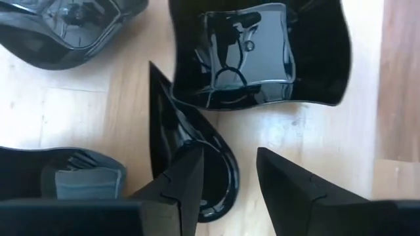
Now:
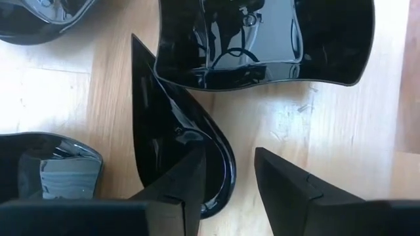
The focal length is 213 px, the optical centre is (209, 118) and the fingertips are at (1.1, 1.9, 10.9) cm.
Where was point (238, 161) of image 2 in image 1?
[241, 168]
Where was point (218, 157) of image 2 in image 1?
[223, 167]
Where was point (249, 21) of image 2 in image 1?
[248, 47]
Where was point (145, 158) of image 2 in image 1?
[159, 169]
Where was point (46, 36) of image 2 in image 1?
[71, 62]
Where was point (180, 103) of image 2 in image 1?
[191, 121]
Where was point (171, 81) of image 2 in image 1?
[184, 102]
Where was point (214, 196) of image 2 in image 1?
[221, 200]
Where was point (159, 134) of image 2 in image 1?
[172, 147]
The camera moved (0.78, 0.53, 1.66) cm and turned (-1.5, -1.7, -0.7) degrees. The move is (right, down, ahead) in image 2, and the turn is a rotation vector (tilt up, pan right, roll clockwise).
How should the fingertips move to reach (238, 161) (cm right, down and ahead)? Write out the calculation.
Same point in image 1: (241, 168)
Lens distortion: small
Corrected for the turn = (241, 168) rotated by (1.5, 1.7, 0.7) degrees = (247, 163)
Shift in x = 247 - 238 = 9 px, too small to triangulate
Depth by eye: about 12.0 cm
Right of the camera = (x - centre x) * depth / focal length = (238 - 209) * 12.0 / 213 = 1.6 cm
Down from the camera = (y - centre y) * depth / focal length = (161 - 118) * 12.0 / 213 = 2.4 cm
Offset = (right, down, depth) - fingertips = (1.6, 2.4, 12.0) - (1.1, 1.9, 10.9) = (0.5, 0.5, 1.1) cm
Would the fingertips close on that exact spot? maybe
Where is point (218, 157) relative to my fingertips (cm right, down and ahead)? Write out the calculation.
Same point in image 1: (223, 167)
Lens distortion: small
Corrected for the turn = (223, 167) rotated by (1.5, 1.7, 0.7) degrees = (229, 161)
Shift in x = 229 - 218 = 11 px
Pixels from centre = 229 - 209 = 20 px
Depth = (focal length * move right - pixels from centre * move ahead) / shift = (213 * 0.78 - 20 * 1.66) / 11 = (166.14 - 33.2) / 11 = 132.94 / 11 = 12.1 cm
Right of the camera = (x - centre x) * depth / focal length = (218 - 209) * 12.1 / 213 = 0.5 cm
Down from the camera = (y - centre y) * depth / focal length = (157 - 118) * 12.1 / 213 = 2.2 cm
Offset = (right, down, depth) - fingertips = (0.5, 2.2, 12.1) - (1.1, 1.9, 10.9) = (-0.6, 0.3, 1.2) cm
Would the fingertips close on that exact spot? maybe
